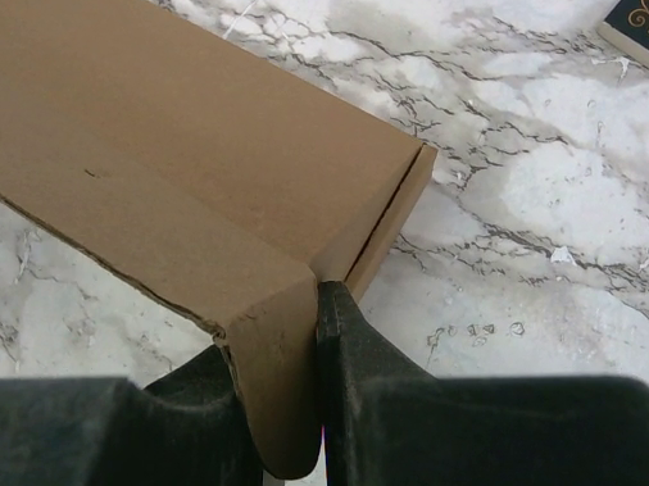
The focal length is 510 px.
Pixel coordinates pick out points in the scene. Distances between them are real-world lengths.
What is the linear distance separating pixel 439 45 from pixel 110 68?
15.0cm

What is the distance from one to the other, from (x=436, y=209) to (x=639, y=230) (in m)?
0.086

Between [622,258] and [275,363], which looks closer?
[275,363]

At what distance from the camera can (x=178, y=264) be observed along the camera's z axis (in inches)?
3.69

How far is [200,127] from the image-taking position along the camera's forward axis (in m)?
0.150

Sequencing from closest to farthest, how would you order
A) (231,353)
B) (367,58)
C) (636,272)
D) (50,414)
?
(50,414)
(231,353)
(636,272)
(367,58)

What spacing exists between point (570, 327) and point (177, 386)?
190 millimetres

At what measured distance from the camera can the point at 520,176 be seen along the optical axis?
0.735 ft

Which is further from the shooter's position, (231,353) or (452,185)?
(452,185)

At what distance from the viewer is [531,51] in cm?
22.8

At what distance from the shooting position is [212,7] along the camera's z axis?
260 millimetres

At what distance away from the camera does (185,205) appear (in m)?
0.109

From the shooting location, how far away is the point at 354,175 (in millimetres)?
160

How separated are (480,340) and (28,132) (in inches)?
7.34

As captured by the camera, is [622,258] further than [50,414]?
Yes

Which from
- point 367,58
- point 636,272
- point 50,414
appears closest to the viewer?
point 50,414

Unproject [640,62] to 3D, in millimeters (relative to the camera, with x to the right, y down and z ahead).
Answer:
(140, -80, 217)

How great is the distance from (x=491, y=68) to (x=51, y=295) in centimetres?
24.7

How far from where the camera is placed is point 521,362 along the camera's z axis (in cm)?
21.8

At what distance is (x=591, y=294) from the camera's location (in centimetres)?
21.5

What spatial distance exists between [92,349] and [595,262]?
242mm

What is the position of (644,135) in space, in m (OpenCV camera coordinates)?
(0.140, -0.047, 0.216)

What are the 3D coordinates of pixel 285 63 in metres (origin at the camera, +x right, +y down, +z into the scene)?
(-0.020, -0.090, 0.249)
